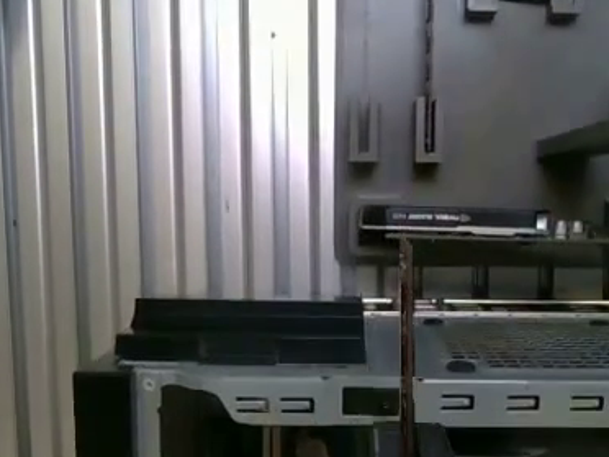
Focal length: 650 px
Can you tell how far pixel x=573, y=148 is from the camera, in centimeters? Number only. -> 30.4
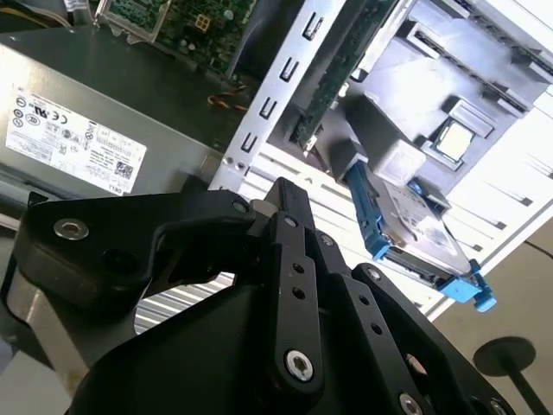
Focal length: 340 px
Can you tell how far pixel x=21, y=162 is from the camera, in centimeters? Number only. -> 21.5
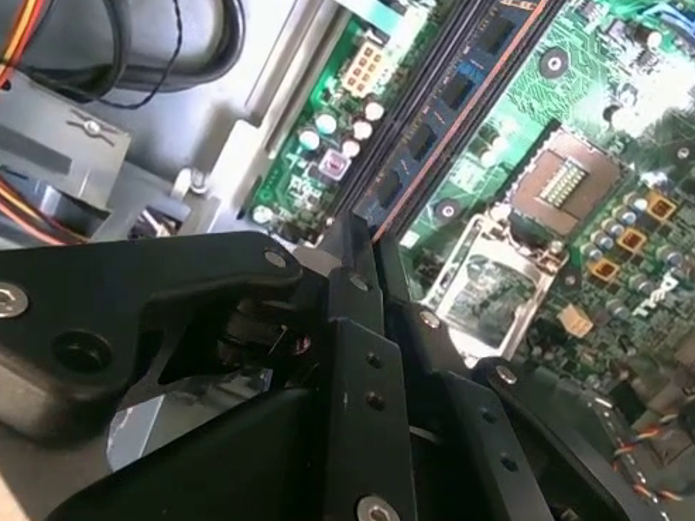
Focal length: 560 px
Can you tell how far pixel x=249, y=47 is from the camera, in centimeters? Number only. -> 23.5
